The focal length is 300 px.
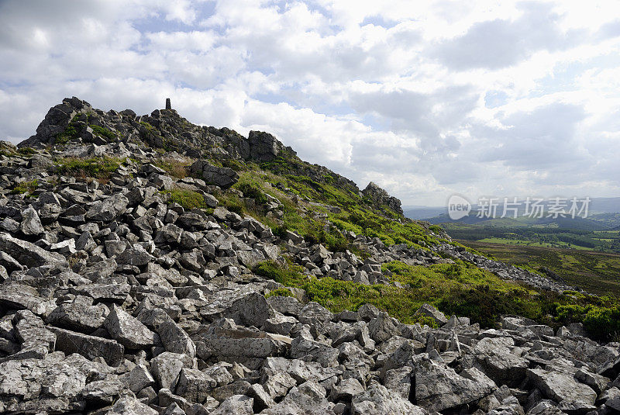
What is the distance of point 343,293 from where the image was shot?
16969 millimetres

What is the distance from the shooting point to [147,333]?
7.89m

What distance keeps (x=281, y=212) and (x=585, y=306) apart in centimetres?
2284

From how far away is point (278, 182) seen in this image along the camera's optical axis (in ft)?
198

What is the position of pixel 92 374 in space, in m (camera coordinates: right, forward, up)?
(-4.44, 6.10, -3.40)

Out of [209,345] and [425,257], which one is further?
[425,257]

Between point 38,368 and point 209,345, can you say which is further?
point 209,345

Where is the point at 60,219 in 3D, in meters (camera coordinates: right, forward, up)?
(-12.85, 15.41, -0.60)

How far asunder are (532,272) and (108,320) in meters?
71.5

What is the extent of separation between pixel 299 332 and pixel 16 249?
10964 millimetres

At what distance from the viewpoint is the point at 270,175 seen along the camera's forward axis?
73.7m

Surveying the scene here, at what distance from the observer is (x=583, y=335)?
551 inches

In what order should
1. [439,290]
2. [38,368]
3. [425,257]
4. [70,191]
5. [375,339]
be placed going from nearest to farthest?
[38,368] → [375,339] → [70,191] → [439,290] → [425,257]

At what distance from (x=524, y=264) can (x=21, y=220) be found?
9018 centimetres

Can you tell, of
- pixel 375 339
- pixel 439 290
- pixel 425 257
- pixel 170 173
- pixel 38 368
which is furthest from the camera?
pixel 425 257

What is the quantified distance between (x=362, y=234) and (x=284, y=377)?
3389 centimetres

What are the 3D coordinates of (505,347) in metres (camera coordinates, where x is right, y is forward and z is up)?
(6.19, 9.46, -4.44)

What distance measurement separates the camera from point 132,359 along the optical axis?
7281 millimetres

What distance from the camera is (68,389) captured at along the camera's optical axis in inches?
216

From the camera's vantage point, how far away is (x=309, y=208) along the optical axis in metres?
43.8

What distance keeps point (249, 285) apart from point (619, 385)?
12788 millimetres

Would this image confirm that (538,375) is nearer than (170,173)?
Yes

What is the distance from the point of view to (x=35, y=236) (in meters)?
13.8
